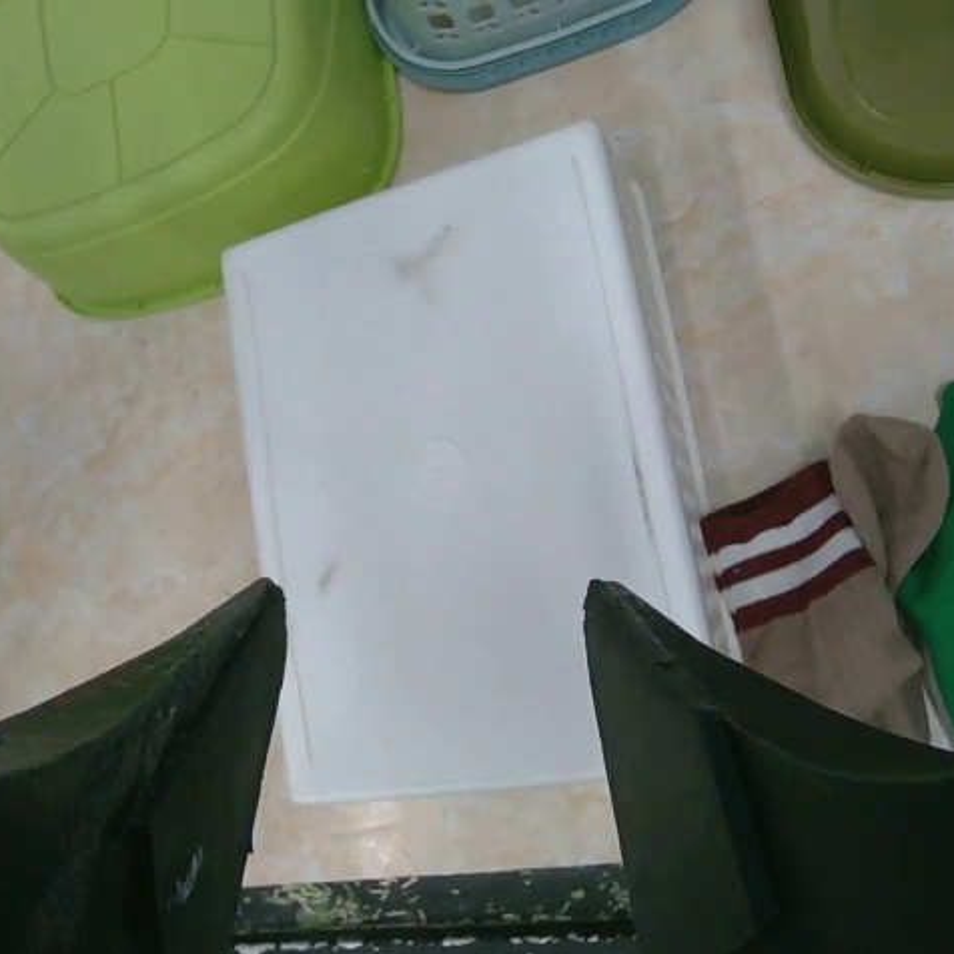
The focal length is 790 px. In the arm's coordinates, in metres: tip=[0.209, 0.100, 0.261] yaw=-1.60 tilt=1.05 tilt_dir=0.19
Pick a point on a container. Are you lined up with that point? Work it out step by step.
Container: at (145, 135)
Spot straight below the gripper: (630, 594)
Offset right in the image: about -0.234 m
Offset up in the image: about 0.238 m
Image right, in the arm's axes = (cos(yaw), sin(yaw)) = (cos(-1.60), sin(-1.60)) = (-0.029, -1.000)
Image up, in the arm's axes = (-sin(yaw), cos(yaw)) = (1.000, -0.029)
Move = offset right * image right + offset up * image up = -0.234 * (-0.029, -1.000) + 0.238 * (1.000, -0.029) = (0.245, 0.227) m
Target = tip + move = (0.209, 0.100) + (0.245, 0.227) = (0.454, 0.327) m
Length of the move = sqrt(0.245^2 + 0.227^2) = 0.334 m
Lined up (within 0.02 m)? 0.334 >= 0.02, so no
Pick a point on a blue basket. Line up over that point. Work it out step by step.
Blue basket: at (451, 45)
Spot straight below the gripper: (630, 594)
Offset right in the image: about -0.082 m
Offset up in the image: about 0.291 m
Image right, in the arm's axes = (cos(yaw), sin(yaw)) = (cos(-1.60), sin(-1.60)) = (-0.029, -1.000)
Image up, in the arm's axes = (-sin(yaw), cos(yaw)) = (1.000, -0.029)
Move = offset right * image right + offset up * image up = -0.082 * (-0.029, -1.000) + 0.291 * (1.000, -0.029) = (0.293, 0.074) m
Target = tip + move = (0.209, 0.100) + (0.293, 0.074) = (0.502, 0.174) m
Length of the move = sqrt(0.293^2 + 0.074^2) = 0.302 m
Lined up to begin with (within 0.02 m)? 0.302 >= 0.02, so no
